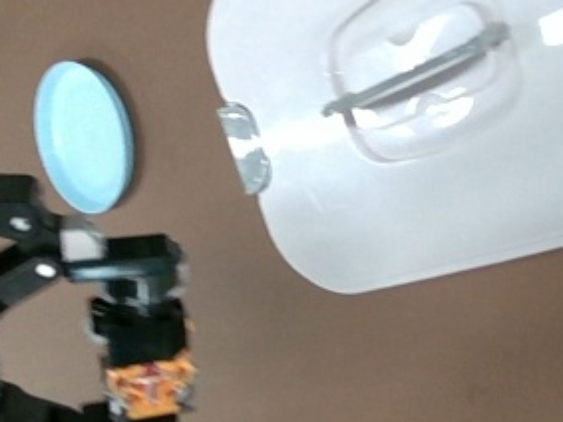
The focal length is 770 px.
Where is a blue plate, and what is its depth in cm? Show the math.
Location: (82, 130)
Edge pixels: (70, 62), (99, 211)
Size in pixels = √((99 - 70)² + (211 - 62)²) = 152 px
Real size ≈ 17.9 cm
Depth = focal length × real size / size in pixels = 770 × 17.9 / 152 = 90.7 cm
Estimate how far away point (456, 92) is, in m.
0.430
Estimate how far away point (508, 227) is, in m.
0.427
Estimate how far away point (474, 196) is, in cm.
43.6
